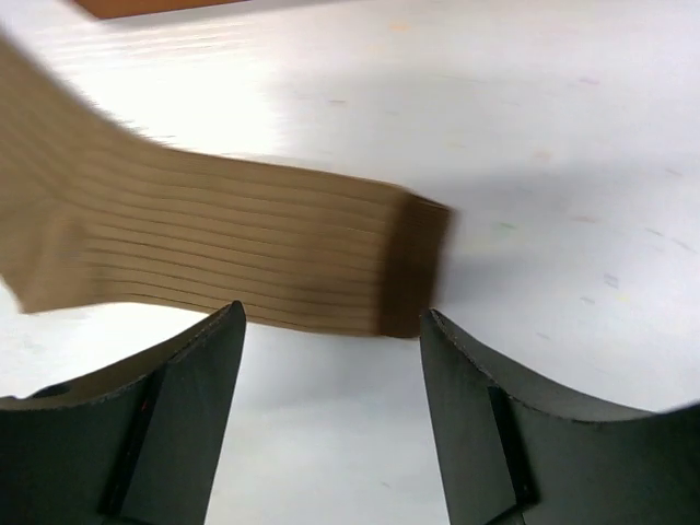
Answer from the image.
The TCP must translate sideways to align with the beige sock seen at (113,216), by 3.9 in to the left.
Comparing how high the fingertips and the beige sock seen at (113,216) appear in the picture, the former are lower.
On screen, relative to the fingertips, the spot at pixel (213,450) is lower.
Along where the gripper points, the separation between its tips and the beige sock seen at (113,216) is 2.2 in.
